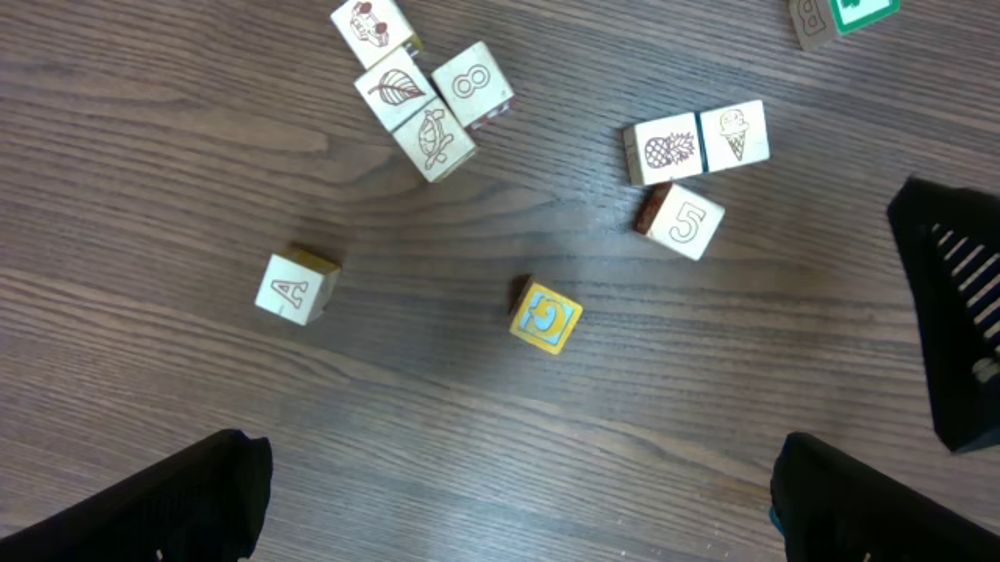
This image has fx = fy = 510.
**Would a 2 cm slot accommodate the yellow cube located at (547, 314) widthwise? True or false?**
False.

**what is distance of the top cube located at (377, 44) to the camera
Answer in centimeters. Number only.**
24.4

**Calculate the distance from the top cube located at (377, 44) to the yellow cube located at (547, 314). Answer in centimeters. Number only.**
15.8

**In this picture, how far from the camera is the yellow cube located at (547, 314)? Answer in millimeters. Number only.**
265

